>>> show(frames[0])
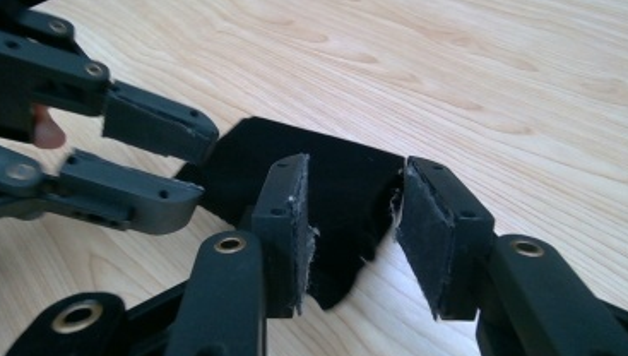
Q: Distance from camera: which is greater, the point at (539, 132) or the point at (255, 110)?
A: In this photo, of the point at (539, 132) and the point at (255, 110), the more distant one is the point at (255, 110).
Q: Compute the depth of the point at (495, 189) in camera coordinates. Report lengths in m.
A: The depth of the point at (495, 189) is 0.200 meters.
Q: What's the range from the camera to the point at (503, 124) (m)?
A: Along the camera's viewing axis, the point at (503, 124) is 0.227 meters out.
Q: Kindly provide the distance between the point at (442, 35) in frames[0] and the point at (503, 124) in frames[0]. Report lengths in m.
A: The vector from the point at (442, 35) in frames[0] to the point at (503, 124) in frames[0] has a length of 0.102 meters.
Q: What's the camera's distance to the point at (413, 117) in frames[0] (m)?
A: The point at (413, 117) in frames[0] lies at roughly 0.238 meters from the camera.
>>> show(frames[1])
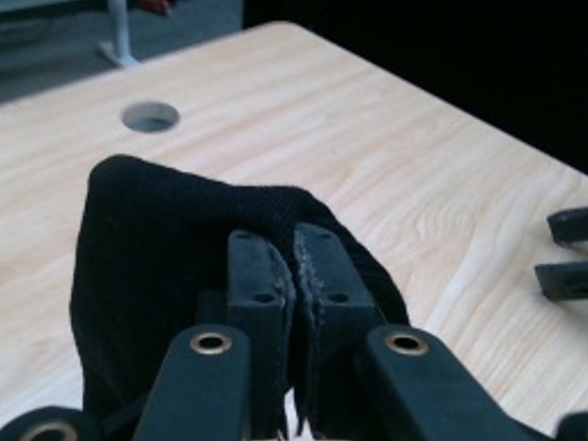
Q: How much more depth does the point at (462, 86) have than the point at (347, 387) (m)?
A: From the camera, the point at (462, 86) is more distant than the point at (347, 387) by 0.904 meters.
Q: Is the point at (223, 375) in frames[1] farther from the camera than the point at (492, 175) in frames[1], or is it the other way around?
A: Comparing how far the point at (223, 375) in frames[1] and the point at (492, 175) in frames[1] are from the camera, the farther is the point at (492, 175) in frames[1].
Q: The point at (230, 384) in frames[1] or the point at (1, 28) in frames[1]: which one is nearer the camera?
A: Checking the point at (230, 384) in frames[1] against the point at (1, 28) in frames[1], the one with less depth is the point at (230, 384) in frames[1].
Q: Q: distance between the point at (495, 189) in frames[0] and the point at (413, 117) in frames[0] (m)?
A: The distance of the point at (495, 189) in frames[0] from the point at (413, 117) in frames[0] is about 0.069 meters.
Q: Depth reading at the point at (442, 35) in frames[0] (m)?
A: The camera is separated from the point at (442, 35) in frames[0] by 0.288 meters.
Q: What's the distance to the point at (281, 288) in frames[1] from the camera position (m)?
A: The z-distance from the camera to the point at (281, 288) in frames[1] is 0.088 meters.
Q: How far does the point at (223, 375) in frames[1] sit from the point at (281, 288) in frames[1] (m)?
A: The real-world distance between the point at (281, 288) in frames[1] and the point at (223, 375) in frames[1] is approximately 0.026 meters.
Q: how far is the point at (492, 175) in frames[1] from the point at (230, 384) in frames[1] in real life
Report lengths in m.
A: The point at (230, 384) in frames[1] and the point at (492, 175) in frames[1] sit about 0.412 meters from each other.
